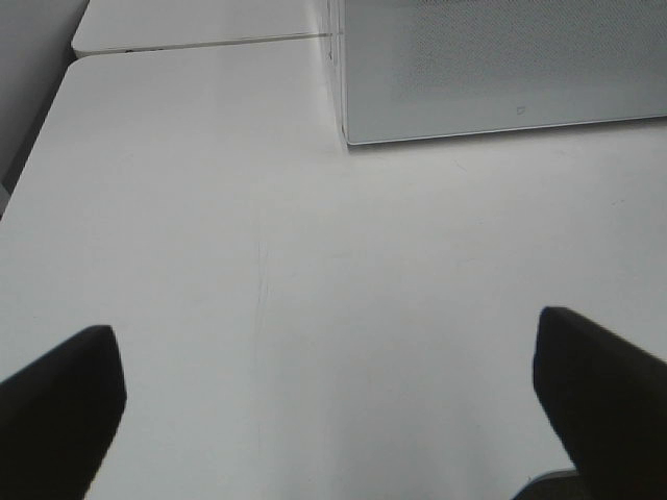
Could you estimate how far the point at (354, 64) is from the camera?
Approximately 454 mm.

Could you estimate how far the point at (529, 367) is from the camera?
Approximately 380 mm.

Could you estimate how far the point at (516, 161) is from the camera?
Approximately 520 mm.

